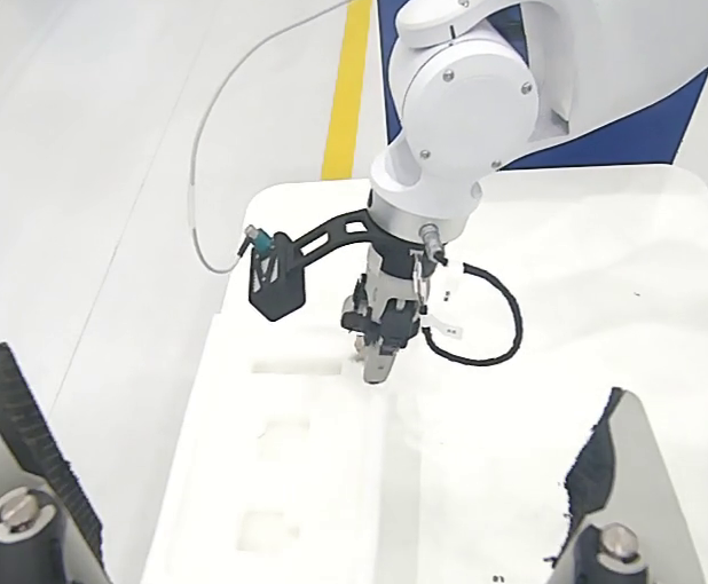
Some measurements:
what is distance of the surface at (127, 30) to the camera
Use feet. 8.5 ft.
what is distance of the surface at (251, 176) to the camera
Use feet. 5.9 ft.
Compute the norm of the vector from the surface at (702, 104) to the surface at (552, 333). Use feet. 5.3 ft.
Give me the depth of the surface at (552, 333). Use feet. 2.0 ft.
